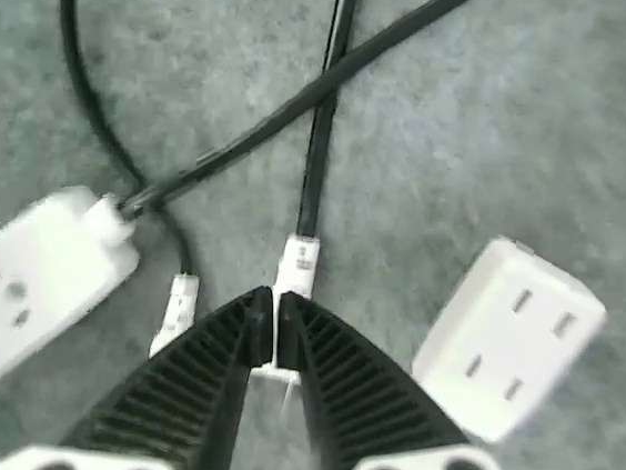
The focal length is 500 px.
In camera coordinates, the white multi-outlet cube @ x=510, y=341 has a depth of 0.141 meters.
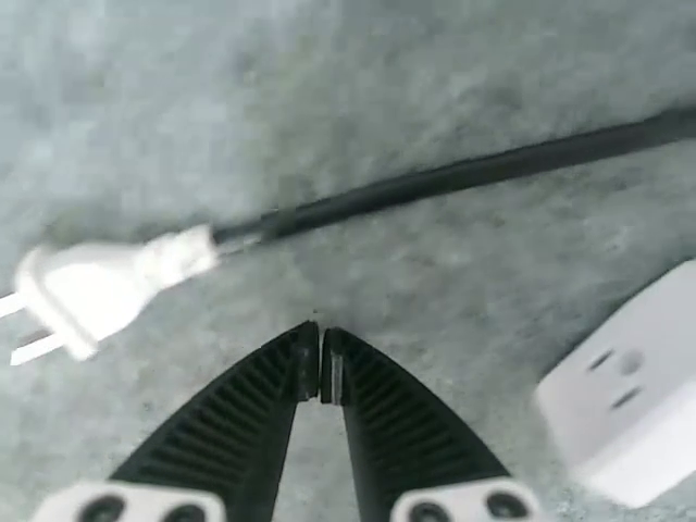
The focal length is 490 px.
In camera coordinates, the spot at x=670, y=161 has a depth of 0.100 meters.
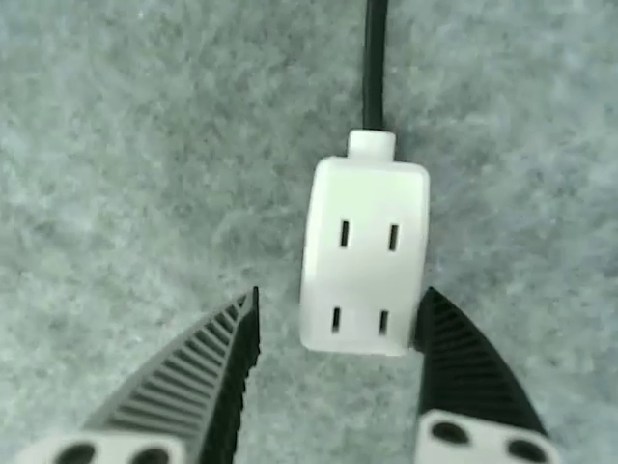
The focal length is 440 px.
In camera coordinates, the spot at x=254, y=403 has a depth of 0.131 meters.
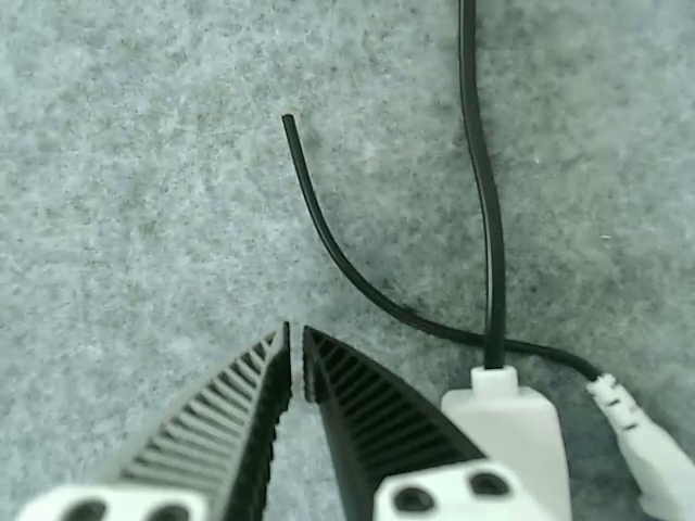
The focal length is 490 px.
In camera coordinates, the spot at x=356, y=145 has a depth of 0.142 meters.
